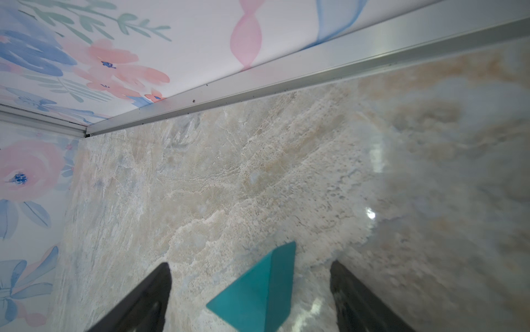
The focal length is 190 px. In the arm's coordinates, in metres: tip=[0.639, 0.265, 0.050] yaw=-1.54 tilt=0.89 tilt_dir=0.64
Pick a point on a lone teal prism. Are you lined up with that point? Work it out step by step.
Lone teal prism: at (257, 293)
Where the gripper would land if lowered vertically: (254, 272)
Offset right in the picture ≈ 0.003 m
Offset up in the picture ≈ -0.008 m
Picture right, in the arm's axes = (cos(yaw), sin(yaw)) = (cos(-1.54), sin(-1.54)) = (0.031, -1.000)
Picture up, in the arm's axes = (-sin(yaw), cos(yaw)) = (1.000, 0.031)
Move = offset right × picture right + offset up × picture up = 0.003 × (0.031, -1.000) + (-0.008) × (1.000, 0.031) = (-0.008, -0.003) m
Target = tip + move = (0.639, 0.265) + (-0.008, -0.003) = (0.631, 0.262) m
Length of the move = √((-0.008)² + (-0.003)²) = 0.009 m
Lined up (within 0.02 m)? 0.009 < 0.02, so yes
